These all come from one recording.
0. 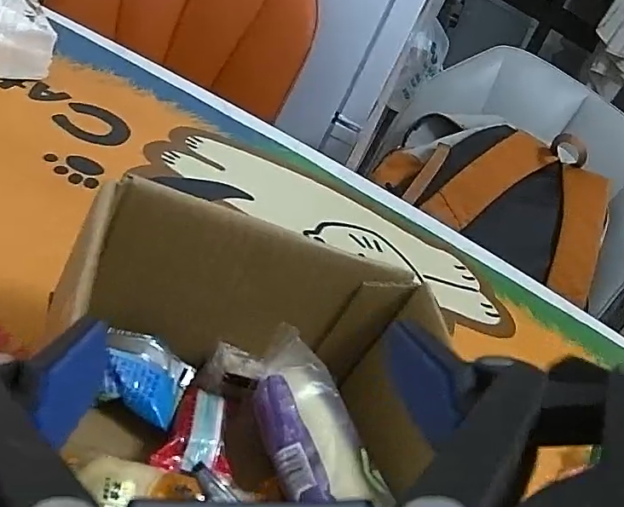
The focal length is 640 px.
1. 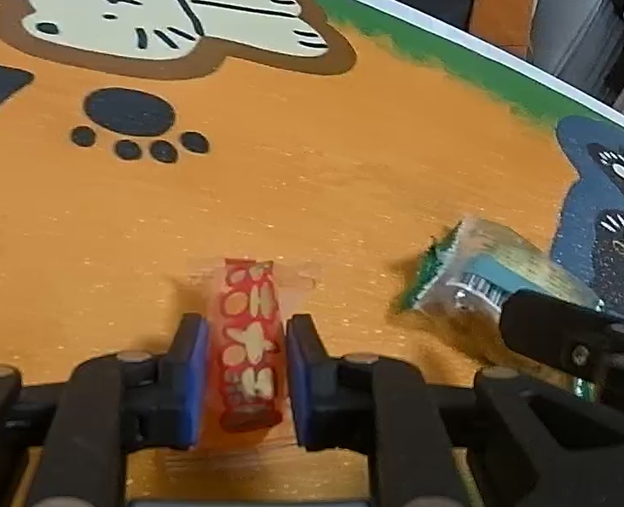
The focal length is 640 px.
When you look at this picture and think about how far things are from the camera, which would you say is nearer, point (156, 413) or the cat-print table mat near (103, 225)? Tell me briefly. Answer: Closer: point (156, 413)
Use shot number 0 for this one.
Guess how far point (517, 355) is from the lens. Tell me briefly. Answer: Point (517, 355) sits about 19.6 inches away.
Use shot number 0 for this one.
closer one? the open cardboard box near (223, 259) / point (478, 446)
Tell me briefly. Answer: Point (478, 446) is the nearer one.
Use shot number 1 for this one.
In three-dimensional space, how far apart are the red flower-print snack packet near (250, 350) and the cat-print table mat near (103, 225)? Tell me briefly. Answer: roughly 3.2 inches
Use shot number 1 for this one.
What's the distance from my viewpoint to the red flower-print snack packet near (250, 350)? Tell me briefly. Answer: 5.7 inches.
